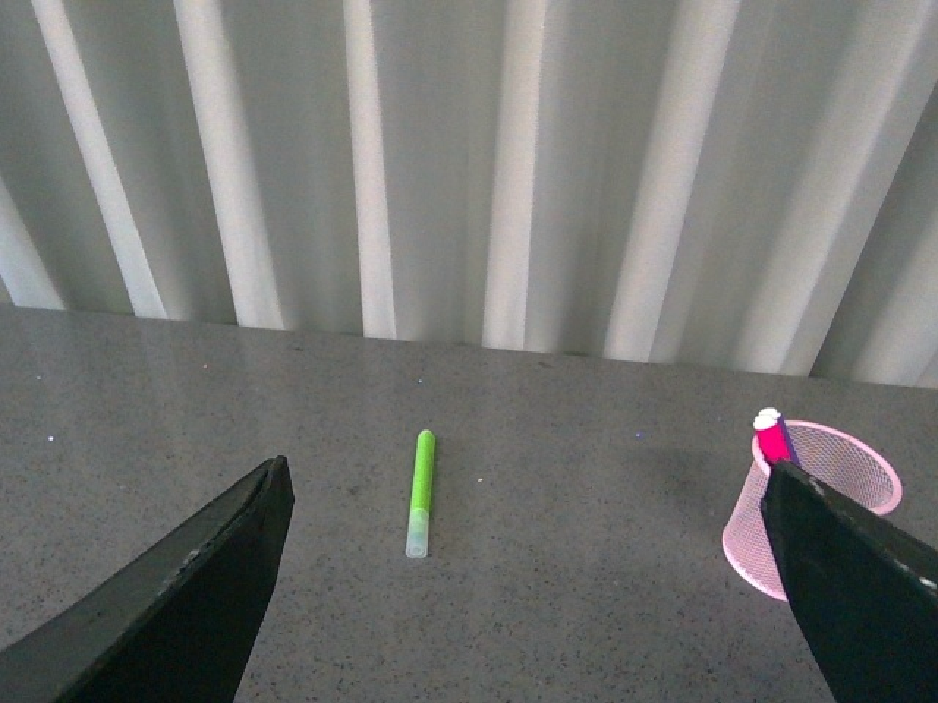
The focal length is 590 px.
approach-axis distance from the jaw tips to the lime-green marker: 10 in
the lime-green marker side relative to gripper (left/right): Left
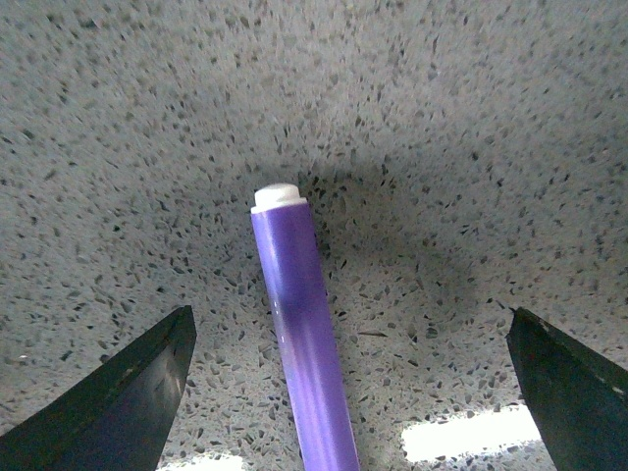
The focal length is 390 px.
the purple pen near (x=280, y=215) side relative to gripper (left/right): Left
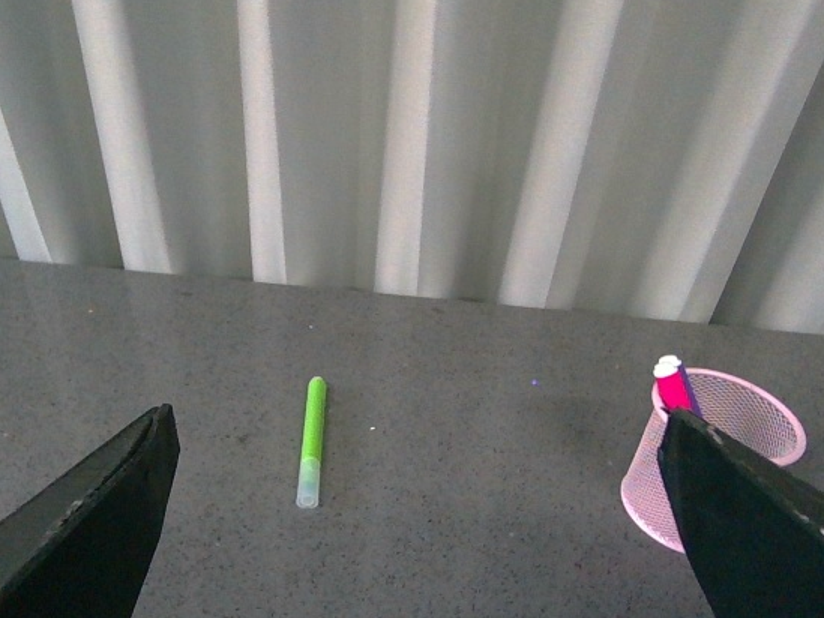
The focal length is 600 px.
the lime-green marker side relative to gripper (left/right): Left
